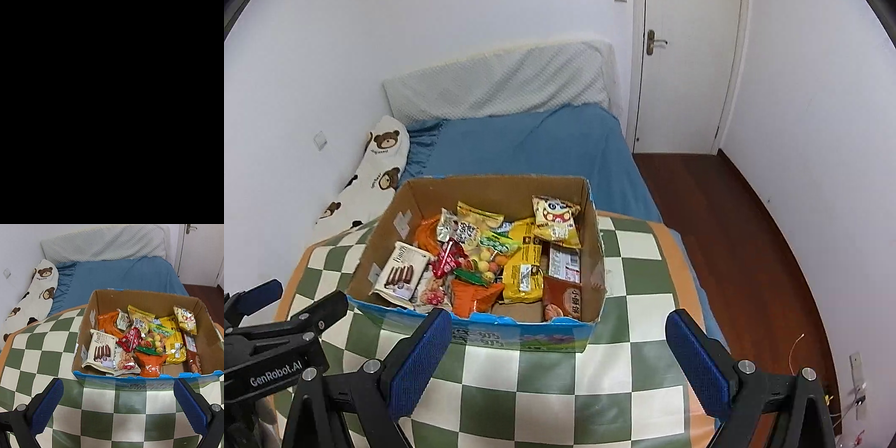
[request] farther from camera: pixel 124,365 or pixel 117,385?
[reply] pixel 124,365
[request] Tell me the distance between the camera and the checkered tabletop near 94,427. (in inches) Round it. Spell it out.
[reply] ten inches
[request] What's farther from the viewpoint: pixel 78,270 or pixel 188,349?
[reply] pixel 78,270
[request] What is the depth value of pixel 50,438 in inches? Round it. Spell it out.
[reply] ten inches
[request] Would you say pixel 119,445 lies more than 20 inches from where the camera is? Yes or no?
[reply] no
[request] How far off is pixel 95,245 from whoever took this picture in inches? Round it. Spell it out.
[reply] forty-nine inches
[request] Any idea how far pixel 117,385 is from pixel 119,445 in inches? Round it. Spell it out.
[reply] six inches
